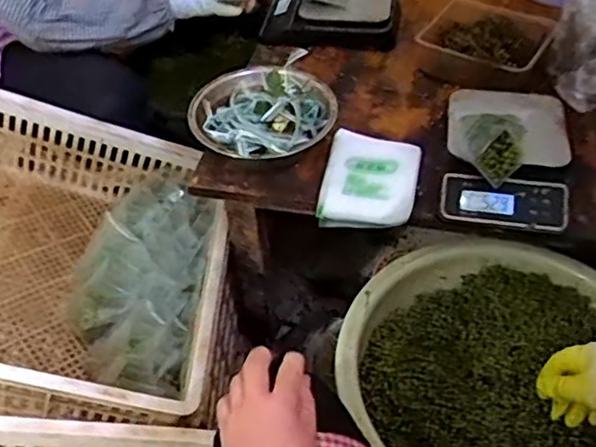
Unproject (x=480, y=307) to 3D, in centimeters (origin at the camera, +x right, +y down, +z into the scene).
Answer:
(24.1, 11.1, 84.0)

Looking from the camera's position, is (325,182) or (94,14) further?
(94,14)

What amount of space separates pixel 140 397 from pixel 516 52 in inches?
28.03

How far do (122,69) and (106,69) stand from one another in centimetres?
2.5

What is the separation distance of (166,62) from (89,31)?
0.44 metres

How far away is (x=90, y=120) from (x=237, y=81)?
24.7 centimetres

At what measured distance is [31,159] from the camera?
102.1cm

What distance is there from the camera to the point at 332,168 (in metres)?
0.81

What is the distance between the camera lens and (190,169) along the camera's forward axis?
3.355 ft

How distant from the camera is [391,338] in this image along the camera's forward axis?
815 millimetres

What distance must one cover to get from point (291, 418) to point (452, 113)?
488 mm

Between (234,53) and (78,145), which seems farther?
(234,53)

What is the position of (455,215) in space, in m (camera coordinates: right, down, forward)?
(0.187, -0.010, 0.754)

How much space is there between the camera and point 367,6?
1.01m

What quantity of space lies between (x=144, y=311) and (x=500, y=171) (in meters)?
0.48

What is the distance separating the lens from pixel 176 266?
0.91 meters

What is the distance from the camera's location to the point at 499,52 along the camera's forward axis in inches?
37.14

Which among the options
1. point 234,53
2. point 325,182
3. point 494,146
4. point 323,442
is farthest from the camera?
point 234,53

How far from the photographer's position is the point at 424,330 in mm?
830

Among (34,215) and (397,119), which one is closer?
(397,119)

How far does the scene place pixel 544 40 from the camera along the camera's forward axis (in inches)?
37.29

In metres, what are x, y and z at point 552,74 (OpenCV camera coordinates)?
(0.378, -0.222, 0.948)

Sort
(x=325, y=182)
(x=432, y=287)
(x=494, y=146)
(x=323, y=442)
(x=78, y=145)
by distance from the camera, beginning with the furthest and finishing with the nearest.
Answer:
(x=78, y=145), (x=432, y=287), (x=325, y=182), (x=494, y=146), (x=323, y=442)
